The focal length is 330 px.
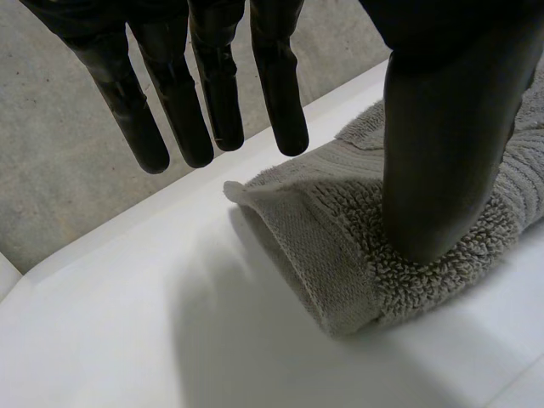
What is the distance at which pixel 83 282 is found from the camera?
38.6 centimetres

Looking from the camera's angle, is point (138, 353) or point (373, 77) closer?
point (138, 353)

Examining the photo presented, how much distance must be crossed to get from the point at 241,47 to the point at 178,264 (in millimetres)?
406

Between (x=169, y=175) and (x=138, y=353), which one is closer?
(x=138, y=353)

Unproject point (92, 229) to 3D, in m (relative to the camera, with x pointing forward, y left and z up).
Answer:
(0.542, 0.295, -0.038)

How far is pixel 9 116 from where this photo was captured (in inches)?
18.67

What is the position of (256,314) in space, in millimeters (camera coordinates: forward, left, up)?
(237, 12, -76)

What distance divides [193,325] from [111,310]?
0.359 ft

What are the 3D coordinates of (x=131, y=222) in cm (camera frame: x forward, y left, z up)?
(49.3, 20.9, -2.3)

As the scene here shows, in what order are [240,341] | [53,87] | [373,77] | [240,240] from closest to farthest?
[240,341] → [240,240] → [53,87] → [373,77]

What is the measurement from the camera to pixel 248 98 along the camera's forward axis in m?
0.588

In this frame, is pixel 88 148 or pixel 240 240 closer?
pixel 240 240

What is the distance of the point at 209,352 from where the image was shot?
0.744ft

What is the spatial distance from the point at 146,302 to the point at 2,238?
361 mm

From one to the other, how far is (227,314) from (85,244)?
0.352m

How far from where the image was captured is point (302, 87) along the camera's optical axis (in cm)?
61.8

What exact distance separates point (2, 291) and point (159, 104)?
34.5 cm

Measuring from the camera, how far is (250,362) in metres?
0.207

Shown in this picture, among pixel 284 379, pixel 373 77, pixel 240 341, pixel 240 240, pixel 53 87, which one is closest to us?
pixel 284 379

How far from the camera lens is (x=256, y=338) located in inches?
8.65

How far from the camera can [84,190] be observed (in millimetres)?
529

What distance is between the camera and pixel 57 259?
49.3 centimetres

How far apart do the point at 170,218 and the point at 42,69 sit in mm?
292
